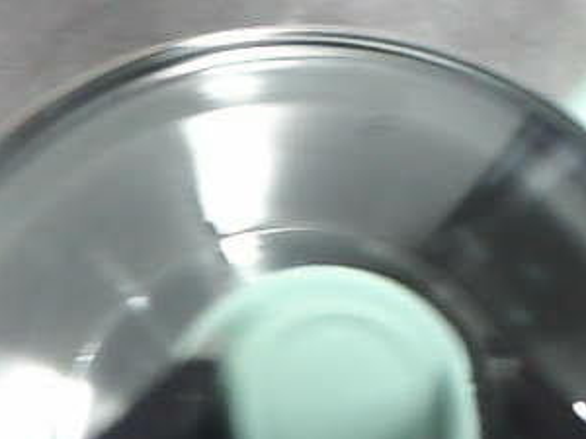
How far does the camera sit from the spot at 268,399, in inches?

4.4 inches.

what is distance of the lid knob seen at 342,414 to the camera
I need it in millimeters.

112 millimeters.

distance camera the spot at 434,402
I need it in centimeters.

11.4 centimeters.

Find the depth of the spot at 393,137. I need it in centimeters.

18.2 centimeters.

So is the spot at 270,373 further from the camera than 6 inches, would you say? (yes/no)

No.

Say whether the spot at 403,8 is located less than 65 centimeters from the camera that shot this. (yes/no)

Yes.

